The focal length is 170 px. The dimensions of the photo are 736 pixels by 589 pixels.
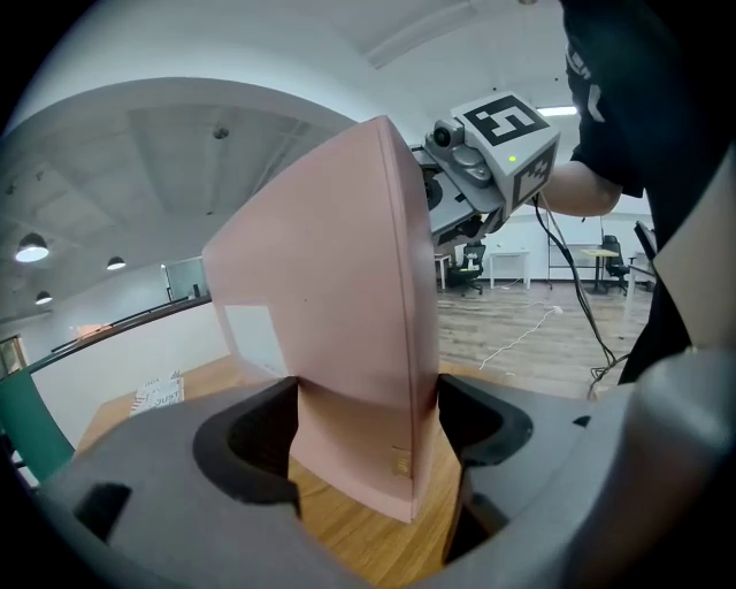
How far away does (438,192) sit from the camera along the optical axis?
128 millimetres

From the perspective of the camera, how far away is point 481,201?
0.112 meters

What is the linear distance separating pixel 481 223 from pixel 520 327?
8.108 feet

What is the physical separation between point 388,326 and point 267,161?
4510 mm

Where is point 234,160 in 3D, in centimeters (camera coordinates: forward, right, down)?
(244.5, -266.5, -263.0)

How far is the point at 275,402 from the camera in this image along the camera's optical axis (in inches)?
2.97

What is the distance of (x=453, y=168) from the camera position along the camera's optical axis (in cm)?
11.8

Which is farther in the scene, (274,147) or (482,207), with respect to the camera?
(274,147)

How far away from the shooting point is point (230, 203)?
12.744 feet

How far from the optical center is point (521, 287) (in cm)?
305.5

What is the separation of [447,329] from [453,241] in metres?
2.217

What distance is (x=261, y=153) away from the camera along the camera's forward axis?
2570 millimetres

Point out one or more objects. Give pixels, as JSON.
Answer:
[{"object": "pink box", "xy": [334, 299]}]

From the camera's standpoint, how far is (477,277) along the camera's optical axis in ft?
11.640

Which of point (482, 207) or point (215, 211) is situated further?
point (215, 211)

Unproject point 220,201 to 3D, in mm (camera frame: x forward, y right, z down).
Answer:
(3604, -4055, -2479)

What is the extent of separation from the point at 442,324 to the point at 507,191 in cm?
238.3

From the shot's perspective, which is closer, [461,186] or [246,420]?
[246,420]
